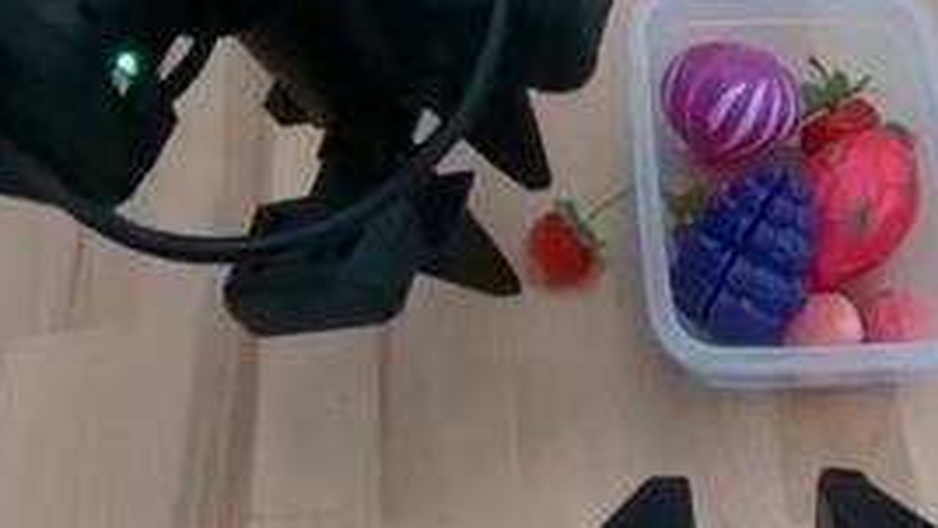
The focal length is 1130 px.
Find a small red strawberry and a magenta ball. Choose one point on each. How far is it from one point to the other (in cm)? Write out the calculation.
Small red strawberry: at (838, 113), depth: about 44.7 cm
Magenta ball: at (729, 89), depth: about 42.7 cm
Offset across the image: about 4.5 cm
Depth offset = 44.7 - 42.7 = 2.0 cm
Distance = sqrt(offset across the image^2 + depth offset^2) = sqrt(4.5^2 + 2.0^2) = 4.9 cm
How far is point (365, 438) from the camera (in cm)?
40.6
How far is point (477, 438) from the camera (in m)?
0.408
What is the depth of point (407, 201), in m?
0.314
